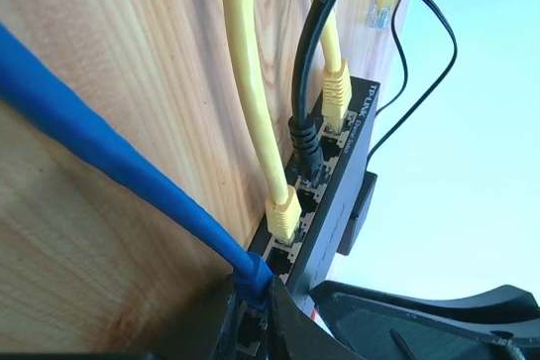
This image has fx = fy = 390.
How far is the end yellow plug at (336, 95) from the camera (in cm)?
16.6
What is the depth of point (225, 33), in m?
0.09
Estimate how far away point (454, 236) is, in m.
0.63
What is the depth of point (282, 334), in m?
0.09
